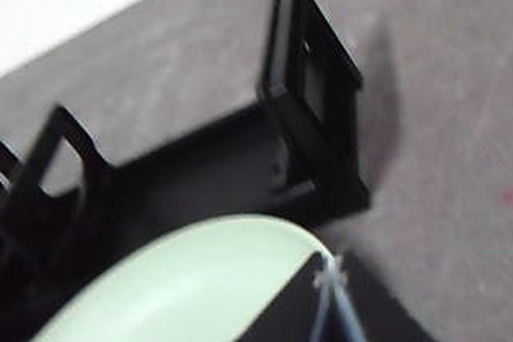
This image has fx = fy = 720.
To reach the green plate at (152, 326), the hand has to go left.
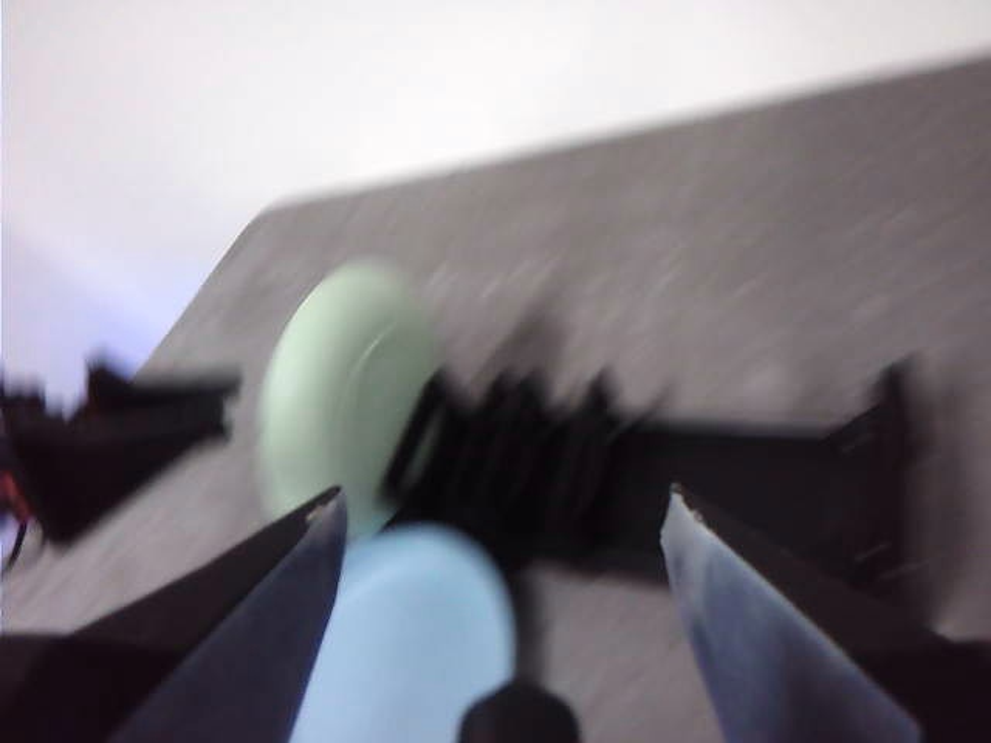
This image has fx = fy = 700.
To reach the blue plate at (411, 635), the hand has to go left.
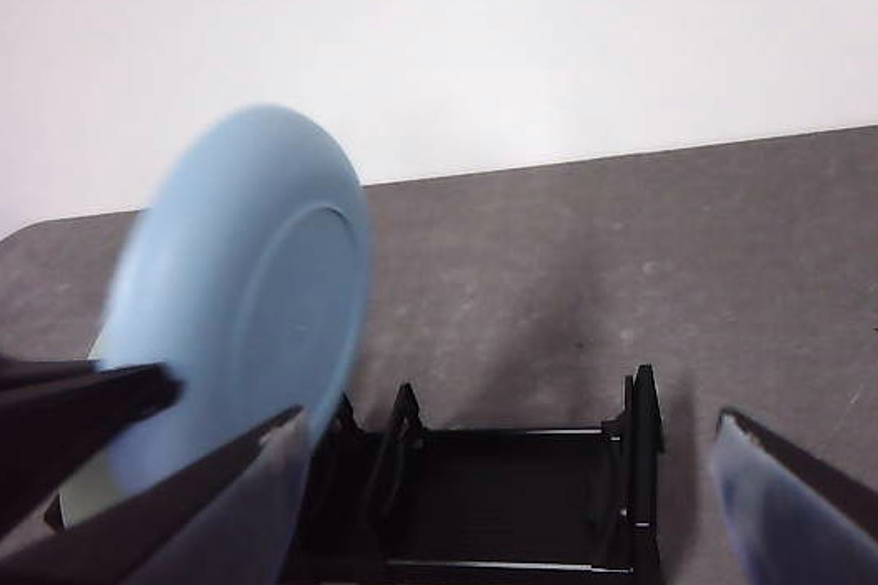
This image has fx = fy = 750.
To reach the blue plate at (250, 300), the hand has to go left.
